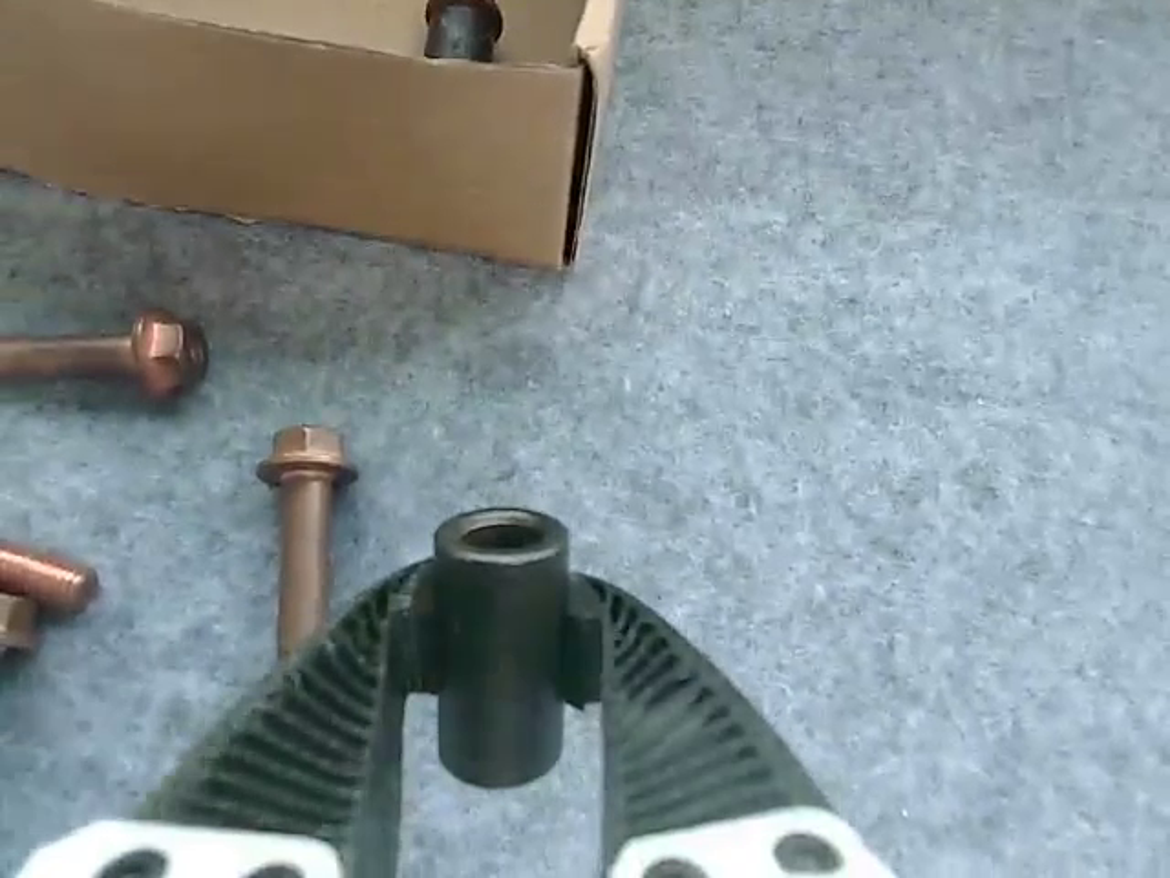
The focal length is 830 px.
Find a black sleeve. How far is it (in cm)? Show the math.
Location: (498, 668)
Edges: (482, 787), (495, 509)
Size in pixels = √((495 − 482)² + (787 − 509)²) = 278 px
Real size ≈ 3.9 cm
Depth = focal length × real size ÷ size in pixels = 830 × 3.9 ÷ 278 = 11.6 cm
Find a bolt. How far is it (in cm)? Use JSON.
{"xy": [302, 531], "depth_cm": 16.8}
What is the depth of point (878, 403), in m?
0.199
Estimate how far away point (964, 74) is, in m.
0.245
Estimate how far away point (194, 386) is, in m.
0.188
